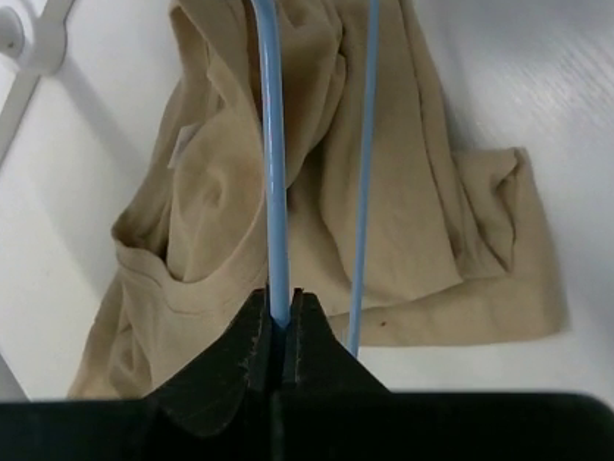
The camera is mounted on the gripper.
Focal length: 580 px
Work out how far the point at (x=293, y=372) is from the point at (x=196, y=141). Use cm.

Around 23.2 centimetres.

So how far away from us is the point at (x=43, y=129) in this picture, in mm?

The point at (x=43, y=129) sits about 469 millimetres away.

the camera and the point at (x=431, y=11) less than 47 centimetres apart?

Yes

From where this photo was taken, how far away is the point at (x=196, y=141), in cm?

It's about 30.6 centimetres away.

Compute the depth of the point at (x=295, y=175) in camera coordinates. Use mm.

Roughly 285 millimetres.

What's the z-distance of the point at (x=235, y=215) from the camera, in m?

It's about 0.287 metres away.

